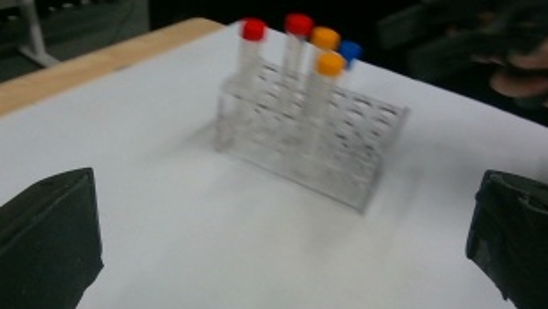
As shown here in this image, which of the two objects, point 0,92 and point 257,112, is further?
point 0,92

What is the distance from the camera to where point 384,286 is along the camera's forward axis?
28.3cm

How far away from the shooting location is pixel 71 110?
0.391 meters

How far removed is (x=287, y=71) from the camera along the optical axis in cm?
36.9

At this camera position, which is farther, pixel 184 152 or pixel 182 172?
pixel 184 152

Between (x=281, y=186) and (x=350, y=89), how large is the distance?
232 mm

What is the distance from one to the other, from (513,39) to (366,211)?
6.58 inches

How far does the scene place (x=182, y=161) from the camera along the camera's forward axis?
35.7 cm

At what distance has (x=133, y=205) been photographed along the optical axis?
303 mm

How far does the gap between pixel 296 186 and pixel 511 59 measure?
0.645ft

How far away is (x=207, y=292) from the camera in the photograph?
0.253 m

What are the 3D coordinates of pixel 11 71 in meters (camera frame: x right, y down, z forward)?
(-1.104, -0.350, 1.537)

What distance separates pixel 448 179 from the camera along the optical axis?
0.403m

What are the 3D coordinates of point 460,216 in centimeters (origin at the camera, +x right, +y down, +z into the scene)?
(17.0, 5.7, 36.1)

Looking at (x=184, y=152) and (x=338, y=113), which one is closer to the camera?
(x=338, y=113)

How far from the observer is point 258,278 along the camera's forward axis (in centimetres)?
27.0

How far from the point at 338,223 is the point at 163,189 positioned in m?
0.152
